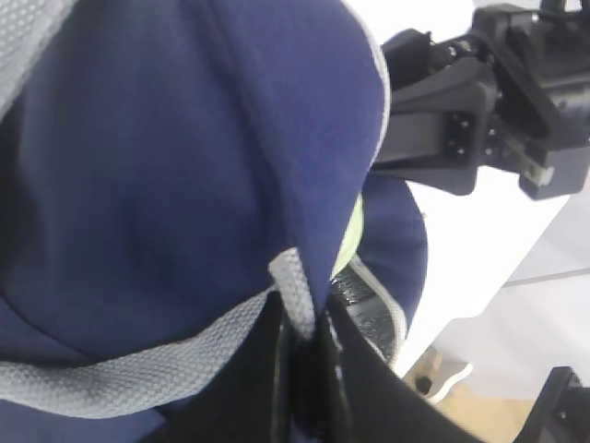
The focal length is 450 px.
In camera coordinates, the spot at pixel x=349, y=393 has a depth of 2.9 inches.
The spot at pixel x=340, y=315 sits 4.0 inches from the camera.
The estimated depth of the spot at pixel x=275, y=429 from the camera is 2.5 inches.
The distance from the camera to the spot at pixel x=324, y=369 comes out to 3.4 inches.
Taking depth into account, the spot at pixel x=489, y=251 and the spot at pixel x=484, y=257 are 0.6 inches apart.
